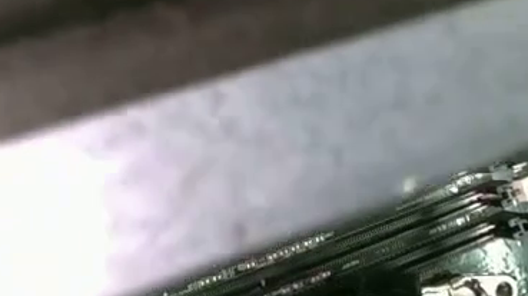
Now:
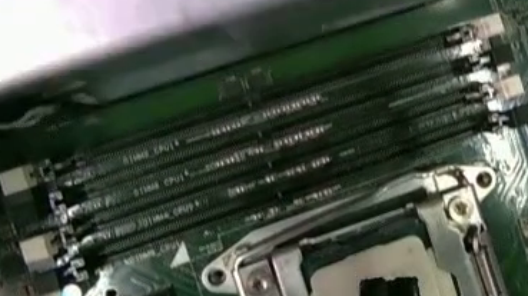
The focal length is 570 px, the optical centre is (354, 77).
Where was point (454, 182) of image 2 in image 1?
[471, 295]
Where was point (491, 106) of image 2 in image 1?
[510, 208]
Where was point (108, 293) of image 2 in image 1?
out of view
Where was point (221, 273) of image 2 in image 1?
out of view
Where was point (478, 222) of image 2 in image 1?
out of view
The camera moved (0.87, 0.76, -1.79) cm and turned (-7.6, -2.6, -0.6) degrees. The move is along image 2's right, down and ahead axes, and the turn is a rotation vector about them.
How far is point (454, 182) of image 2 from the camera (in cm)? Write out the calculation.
Same point in image 1: (471, 295)
Lens distortion: small
With the camera's turn undone = (471, 295) rotated by (7.6, 2.6, 0.6) degrees = (491, 215)
Shift in x = 491 - 454 = 37 px
Pixels from centre = 491 - 354 = 137 px
Depth = (focal length × move right - pixels from centre × move ahead) / shift = (570 × 0.87 - 137 × (-1.79)) / 37 = (495.9 - (-245.23)) / 37 = 741.13 / 37 = 20.0 cm
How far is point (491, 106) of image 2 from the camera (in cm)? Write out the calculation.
Same point in image 1: (510, 208)
Lens distortion: small
With the camera's turn undone = (510, 208) rotated by (7.6, 2.6, 0.6) degrees = (534, 133)
Shift in x = 534 - 491 = 43 px
Pixels from centre = 534 - 354 = 180 px
Depth = (focal length × move right - pixels from centre × move ahead) / shift = (570 × 0.87 - 180 × (-1.79)) / 43 = (495.9 - (-322.2)) / 43 = 818.1 / 43 = 19.0 cm
